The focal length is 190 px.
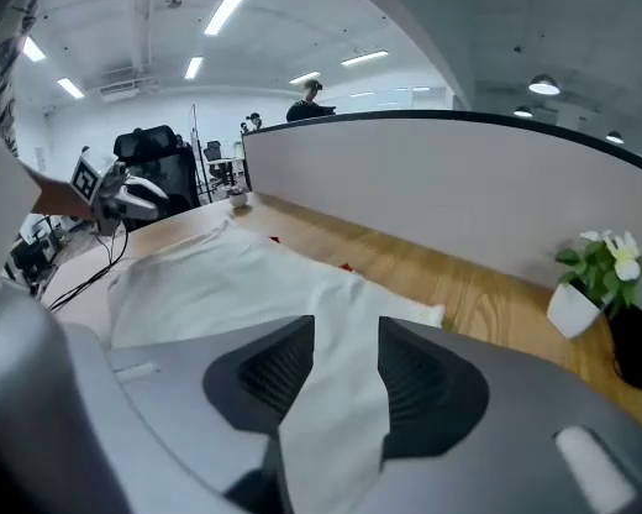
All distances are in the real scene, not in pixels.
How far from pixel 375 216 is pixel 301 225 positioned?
0.180 m

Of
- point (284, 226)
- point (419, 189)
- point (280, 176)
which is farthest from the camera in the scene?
point (280, 176)

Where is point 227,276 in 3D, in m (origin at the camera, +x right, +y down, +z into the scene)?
(-0.151, 0.033, 0.296)

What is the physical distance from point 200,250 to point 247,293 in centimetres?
18.3

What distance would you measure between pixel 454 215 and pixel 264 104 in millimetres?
6629

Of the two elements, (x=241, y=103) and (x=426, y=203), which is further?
(x=241, y=103)

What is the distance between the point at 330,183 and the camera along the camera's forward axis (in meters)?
0.442

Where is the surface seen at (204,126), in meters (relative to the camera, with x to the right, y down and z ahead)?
(-3.259, -3.301, 3.925)

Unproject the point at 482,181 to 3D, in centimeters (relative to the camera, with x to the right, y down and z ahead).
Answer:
(24.5, -11.0, 20.6)

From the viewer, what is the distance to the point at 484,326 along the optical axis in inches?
7.01

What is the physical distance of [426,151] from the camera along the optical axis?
9.71 inches

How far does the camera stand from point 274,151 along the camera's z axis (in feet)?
1.806

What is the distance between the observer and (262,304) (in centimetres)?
24.6

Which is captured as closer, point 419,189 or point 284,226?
point 419,189

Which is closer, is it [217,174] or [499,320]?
[499,320]

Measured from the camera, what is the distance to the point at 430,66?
244.4 cm

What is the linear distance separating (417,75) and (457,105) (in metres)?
1.238

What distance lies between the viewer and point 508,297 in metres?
0.200

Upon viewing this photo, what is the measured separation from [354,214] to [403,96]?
508.3 cm

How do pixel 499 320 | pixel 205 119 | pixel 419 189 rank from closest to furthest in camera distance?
pixel 499 320 → pixel 419 189 → pixel 205 119

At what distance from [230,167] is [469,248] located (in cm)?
415.4

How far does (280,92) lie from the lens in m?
4.671

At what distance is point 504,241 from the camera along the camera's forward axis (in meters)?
0.220
